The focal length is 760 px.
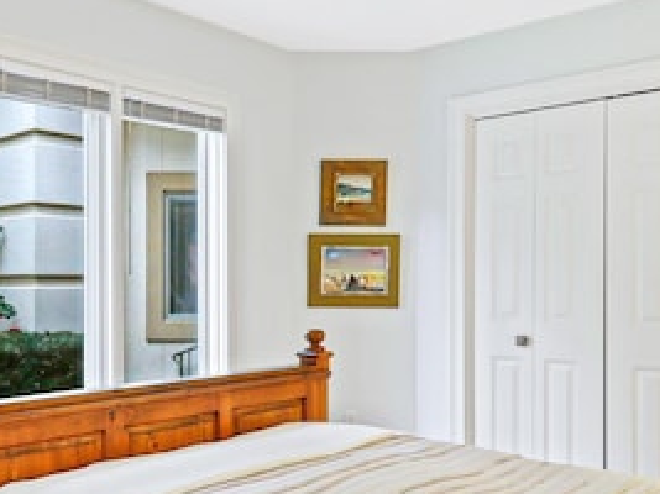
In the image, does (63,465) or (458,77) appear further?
(458,77)

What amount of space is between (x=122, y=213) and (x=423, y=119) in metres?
1.89

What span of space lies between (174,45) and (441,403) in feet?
7.79

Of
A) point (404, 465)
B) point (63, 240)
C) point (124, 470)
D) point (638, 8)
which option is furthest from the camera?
point (638, 8)

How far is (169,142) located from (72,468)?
224cm

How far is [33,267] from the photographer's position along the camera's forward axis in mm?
3122

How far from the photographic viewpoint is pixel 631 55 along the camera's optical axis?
4031mm

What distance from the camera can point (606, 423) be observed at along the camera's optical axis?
403 cm

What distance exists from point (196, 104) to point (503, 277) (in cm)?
185

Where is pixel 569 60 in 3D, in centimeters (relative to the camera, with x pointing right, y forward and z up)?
(111, 419, 89)

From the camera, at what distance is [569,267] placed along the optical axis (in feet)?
13.7

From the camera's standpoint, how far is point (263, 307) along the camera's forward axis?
4240 millimetres

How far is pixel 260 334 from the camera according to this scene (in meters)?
4.21

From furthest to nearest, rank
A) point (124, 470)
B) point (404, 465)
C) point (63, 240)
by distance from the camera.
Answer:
1. point (63, 240)
2. point (404, 465)
3. point (124, 470)

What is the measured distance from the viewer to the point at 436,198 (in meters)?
4.47

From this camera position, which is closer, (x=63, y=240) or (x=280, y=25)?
(x=63, y=240)

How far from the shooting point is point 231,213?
13.4ft

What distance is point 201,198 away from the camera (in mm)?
4060

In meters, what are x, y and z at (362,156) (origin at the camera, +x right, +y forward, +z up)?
(0.14, 4.54, 0.50)

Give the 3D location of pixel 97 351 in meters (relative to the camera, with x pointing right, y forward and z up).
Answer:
(-1.06, 3.33, -0.48)

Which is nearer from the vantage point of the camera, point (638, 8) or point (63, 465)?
point (63, 465)

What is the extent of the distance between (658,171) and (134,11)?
2.53m

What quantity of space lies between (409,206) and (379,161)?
0.30 m
